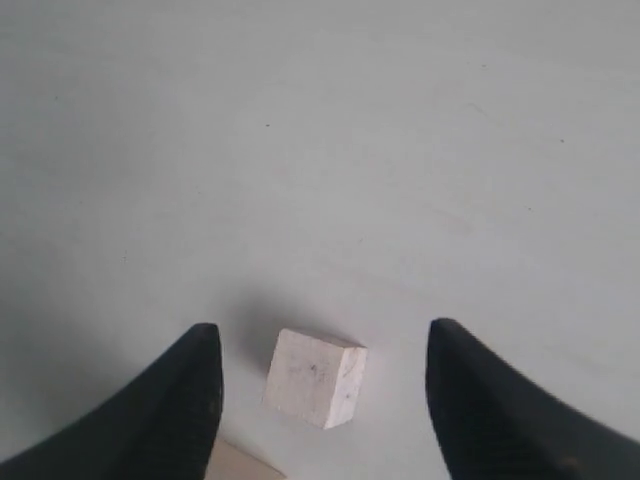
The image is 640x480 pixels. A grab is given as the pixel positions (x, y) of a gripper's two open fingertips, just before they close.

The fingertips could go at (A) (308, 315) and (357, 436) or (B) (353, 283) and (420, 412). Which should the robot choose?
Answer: A

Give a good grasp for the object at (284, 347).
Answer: [[302, 313], [356, 443]]

